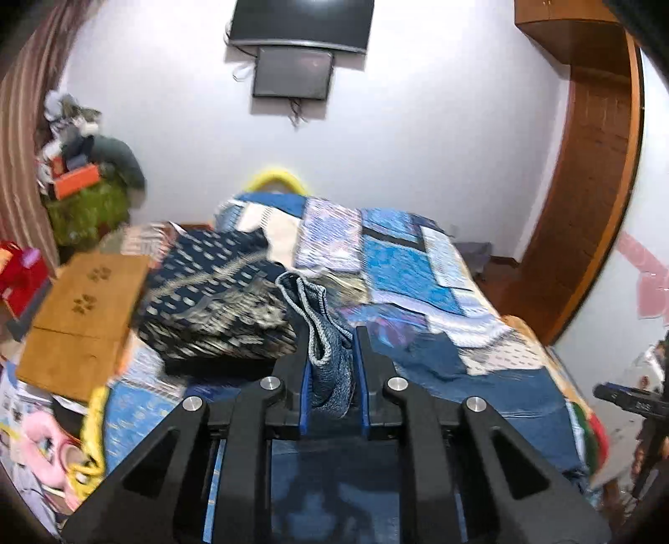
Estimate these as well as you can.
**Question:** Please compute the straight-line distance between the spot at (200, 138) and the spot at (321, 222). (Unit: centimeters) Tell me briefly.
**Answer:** Just about 102.1 centimetres.

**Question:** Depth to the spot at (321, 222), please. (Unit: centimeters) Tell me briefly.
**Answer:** 73.3 centimetres from the camera.

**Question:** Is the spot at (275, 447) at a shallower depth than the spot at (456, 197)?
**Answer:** Yes

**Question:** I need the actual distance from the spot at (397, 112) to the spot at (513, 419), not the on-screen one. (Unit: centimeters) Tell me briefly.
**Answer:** Looks like 149.8 centimetres.

